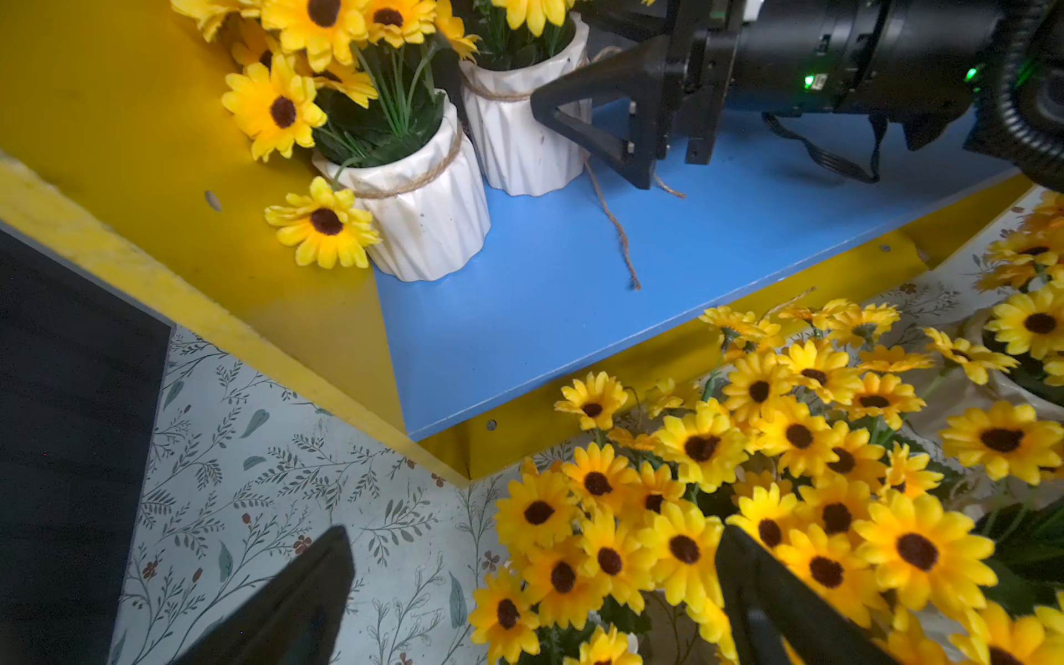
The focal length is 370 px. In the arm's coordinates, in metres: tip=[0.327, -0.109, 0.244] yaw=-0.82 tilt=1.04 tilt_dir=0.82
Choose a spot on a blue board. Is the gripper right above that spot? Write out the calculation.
Blue board: pixel (546, 321)
Where the gripper would land: (554, 560)
Error right in the picture ≈ -0.001 m
Error up in the picture ≈ 0.120 m
Picture right, in the arm's axes = (cos(yaw), sin(yaw)) = (cos(-0.82), sin(-0.82)) = (0.682, -0.731)
Picture up, in the arm's axes = (-sin(yaw), cos(yaw)) = (0.731, 0.682)
Move = error right * picture right + error up * picture up = -0.001 * (0.682, -0.731) + 0.120 * (0.731, 0.682) = (0.087, 0.083) m
New position = tip + move = (0.327, -0.109) + (0.087, 0.083) = (0.414, -0.026) m
Distance to move = sqrt(0.087^2 + 0.083^2) = 0.120 m
Lined up (within 0.02 m)? 0.120 >= 0.02, so no
